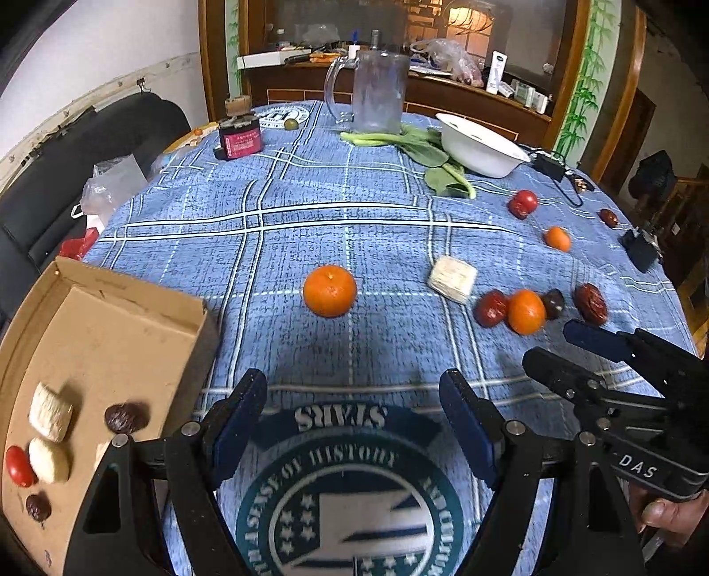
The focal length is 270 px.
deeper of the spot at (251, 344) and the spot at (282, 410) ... the spot at (251, 344)
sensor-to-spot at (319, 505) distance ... 10.8 cm
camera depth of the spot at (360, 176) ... 29.0 cm
